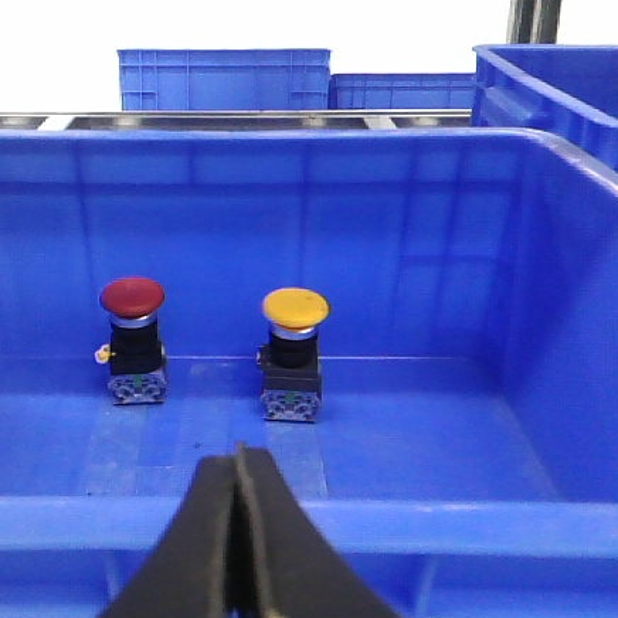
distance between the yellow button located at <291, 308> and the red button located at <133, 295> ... 0.092 m
